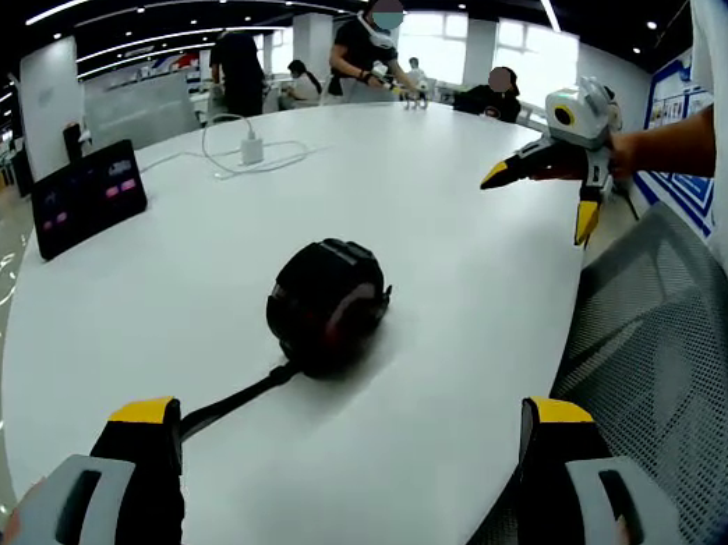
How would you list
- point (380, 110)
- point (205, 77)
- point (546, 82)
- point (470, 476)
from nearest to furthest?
point (470, 476), point (380, 110), point (546, 82), point (205, 77)

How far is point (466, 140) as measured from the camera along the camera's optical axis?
34.34 inches

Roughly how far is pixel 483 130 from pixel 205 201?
3.723 ft

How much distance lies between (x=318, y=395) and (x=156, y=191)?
521mm

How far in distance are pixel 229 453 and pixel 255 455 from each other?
1.9 centimetres

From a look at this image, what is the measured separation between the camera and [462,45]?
4237 mm

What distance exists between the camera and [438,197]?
0.477 metres

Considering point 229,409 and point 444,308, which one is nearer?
point 229,409

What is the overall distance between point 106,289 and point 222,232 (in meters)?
0.176

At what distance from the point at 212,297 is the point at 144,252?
15.5 cm

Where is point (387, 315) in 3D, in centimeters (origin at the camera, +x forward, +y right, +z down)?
(26.5, 2.1, 3.9)

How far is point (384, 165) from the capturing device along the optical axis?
1.915 feet

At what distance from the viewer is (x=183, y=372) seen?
0.643ft

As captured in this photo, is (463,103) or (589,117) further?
(463,103)

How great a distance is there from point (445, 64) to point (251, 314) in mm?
6344

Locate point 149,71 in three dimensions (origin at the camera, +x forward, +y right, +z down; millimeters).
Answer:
(4018, -4691, -4380)

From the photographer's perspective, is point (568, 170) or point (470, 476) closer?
point (470, 476)

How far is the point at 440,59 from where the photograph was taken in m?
4.668

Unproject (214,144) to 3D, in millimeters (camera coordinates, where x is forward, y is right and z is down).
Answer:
(714, -431, -368)

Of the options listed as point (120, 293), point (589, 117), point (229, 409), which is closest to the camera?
point (229, 409)

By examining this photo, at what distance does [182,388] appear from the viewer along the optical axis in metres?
0.185

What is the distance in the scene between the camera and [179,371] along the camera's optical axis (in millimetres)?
196

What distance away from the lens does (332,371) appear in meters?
0.215
